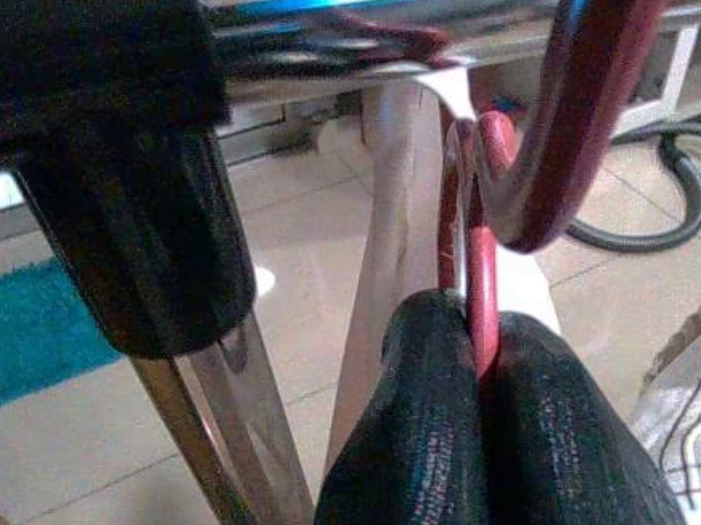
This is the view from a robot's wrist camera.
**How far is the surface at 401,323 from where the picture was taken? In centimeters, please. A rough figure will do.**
9 centimeters

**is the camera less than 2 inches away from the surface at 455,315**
no

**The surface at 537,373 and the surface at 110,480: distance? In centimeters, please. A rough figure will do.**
101 centimeters

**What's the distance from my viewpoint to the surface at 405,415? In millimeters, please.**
63 millimeters

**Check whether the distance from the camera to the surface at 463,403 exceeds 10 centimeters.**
no

